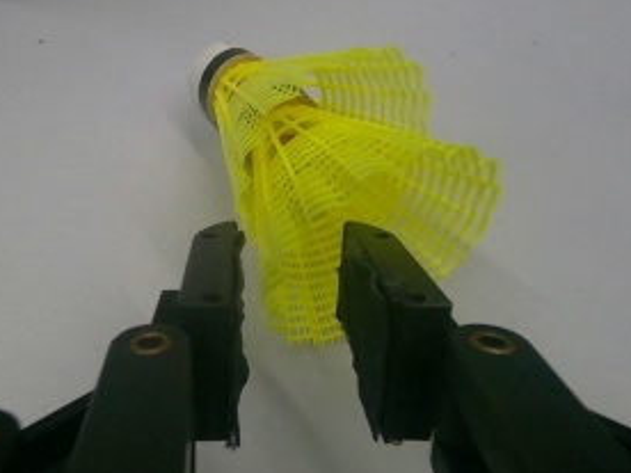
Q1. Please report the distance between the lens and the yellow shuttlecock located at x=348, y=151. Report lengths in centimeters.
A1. About 11.8 centimeters

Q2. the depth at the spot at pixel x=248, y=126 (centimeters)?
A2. About 12.1 centimeters

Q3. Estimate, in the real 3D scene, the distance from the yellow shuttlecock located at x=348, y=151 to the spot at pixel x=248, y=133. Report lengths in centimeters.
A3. About 2.5 centimeters

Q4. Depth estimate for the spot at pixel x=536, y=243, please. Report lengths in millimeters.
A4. About 170 millimeters

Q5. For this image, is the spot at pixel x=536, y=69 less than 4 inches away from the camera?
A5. No

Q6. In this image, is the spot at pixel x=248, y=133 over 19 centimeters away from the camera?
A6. No

